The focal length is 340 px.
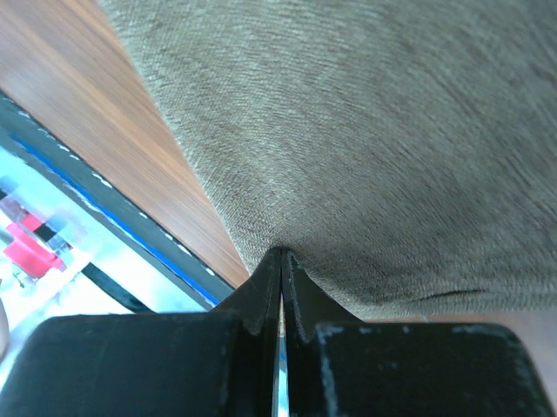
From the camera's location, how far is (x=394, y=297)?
126 mm

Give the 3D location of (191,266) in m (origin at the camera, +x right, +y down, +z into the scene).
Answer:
(-0.072, 0.040, 0.263)

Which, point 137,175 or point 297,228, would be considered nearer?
point 297,228

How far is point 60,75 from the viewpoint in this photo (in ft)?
0.486

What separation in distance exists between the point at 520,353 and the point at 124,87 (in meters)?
0.138

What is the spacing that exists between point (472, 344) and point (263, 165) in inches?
3.48

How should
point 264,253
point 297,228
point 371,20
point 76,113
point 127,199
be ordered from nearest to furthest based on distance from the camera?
point 371,20 < point 297,228 < point 264,253 < point 76,113 < point 127,199

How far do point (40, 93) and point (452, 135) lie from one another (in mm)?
202

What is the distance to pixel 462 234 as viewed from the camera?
3.54 inches

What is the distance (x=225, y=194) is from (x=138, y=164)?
6.7 cm

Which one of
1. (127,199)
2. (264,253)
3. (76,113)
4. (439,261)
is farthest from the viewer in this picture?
(127,199)

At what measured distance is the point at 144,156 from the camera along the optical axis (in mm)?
163

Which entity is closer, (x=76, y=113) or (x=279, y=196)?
(x=279, y=196)

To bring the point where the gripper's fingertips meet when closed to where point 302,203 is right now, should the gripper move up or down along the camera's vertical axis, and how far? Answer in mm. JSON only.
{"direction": "up", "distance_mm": 21}

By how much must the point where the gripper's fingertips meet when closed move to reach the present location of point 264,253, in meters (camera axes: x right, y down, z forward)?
(-0.008, -0.001, 0.001)

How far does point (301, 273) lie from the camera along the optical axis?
112 mm

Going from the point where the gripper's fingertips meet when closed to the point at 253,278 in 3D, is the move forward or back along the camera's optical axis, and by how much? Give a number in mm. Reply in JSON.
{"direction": "back", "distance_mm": 43}

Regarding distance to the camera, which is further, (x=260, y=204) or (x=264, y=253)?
(x=264, y=253)

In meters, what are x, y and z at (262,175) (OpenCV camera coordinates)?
(-0.008, -0.013, 0.116)

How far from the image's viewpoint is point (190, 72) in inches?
3.86

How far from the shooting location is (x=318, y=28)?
7.1 centimetres

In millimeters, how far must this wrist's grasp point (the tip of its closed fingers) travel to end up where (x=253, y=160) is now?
52

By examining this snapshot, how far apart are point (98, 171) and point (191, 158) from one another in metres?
0.127

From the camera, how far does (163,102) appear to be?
11.5cm

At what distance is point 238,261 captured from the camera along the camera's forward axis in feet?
0.652

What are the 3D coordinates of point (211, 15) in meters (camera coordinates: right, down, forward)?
(-0.018, -0.047, 0.081)

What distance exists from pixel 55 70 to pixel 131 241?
0.581ft
